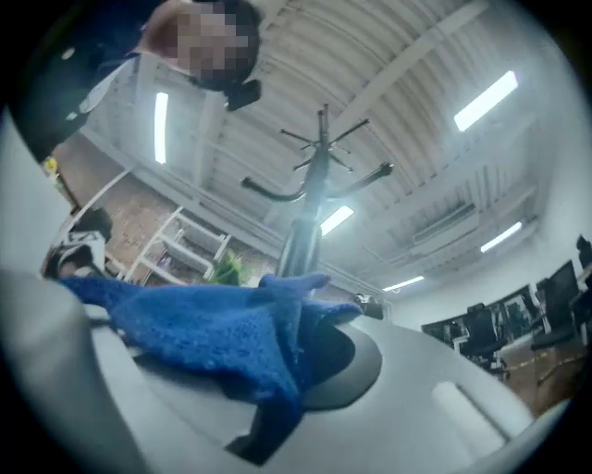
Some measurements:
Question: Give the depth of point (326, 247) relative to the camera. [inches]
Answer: 136.0in

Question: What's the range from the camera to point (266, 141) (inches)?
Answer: 74.6in

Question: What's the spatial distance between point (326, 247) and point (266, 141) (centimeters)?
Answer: 265.6cm

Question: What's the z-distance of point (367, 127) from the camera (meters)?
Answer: 1.477m

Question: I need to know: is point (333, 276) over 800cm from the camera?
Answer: nope

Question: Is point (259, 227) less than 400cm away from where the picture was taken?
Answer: yep

